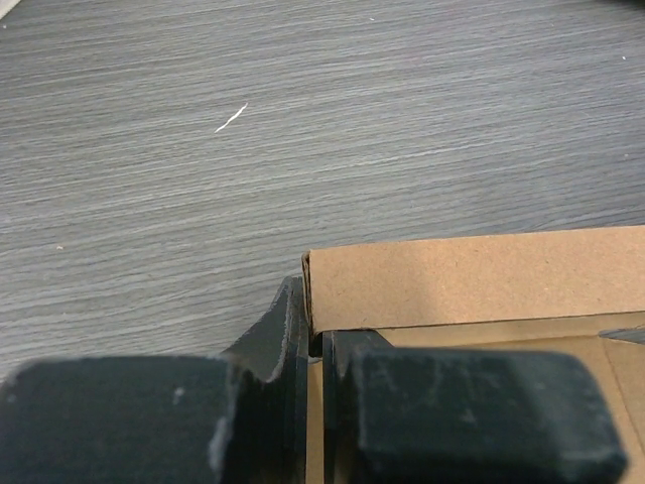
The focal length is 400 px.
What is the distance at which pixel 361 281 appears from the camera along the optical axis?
101 mm

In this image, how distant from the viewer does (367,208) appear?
20.2 cm

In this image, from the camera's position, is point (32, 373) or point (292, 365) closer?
point (32, 373)

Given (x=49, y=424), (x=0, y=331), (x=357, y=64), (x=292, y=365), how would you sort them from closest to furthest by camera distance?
(x=49, y=424)
(x=292, y=365)
(x=0, y=331)
(x=357, y=64)

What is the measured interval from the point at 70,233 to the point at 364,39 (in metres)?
0.201

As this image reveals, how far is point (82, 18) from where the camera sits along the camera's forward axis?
25.7 cm

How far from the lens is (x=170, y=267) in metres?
0.193

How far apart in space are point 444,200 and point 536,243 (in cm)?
10.0

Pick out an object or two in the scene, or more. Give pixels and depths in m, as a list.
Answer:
- cardboard box [484,266]: 0.102 m
- grey wood-grain table [423,91]: 0.228 m

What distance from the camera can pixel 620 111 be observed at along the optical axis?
0.220 meters

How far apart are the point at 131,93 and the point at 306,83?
104 millimetres

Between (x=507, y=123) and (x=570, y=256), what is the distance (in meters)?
0.141

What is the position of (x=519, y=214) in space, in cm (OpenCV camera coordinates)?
(9.9, -1.5, 19.8)

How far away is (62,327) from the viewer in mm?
183

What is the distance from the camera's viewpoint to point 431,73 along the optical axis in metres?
0.233

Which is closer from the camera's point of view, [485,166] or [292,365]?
[292,365]

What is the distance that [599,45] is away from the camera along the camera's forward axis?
0.779 ft

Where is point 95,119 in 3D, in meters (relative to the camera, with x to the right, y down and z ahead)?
(-0.132, -0.072, 0.226)
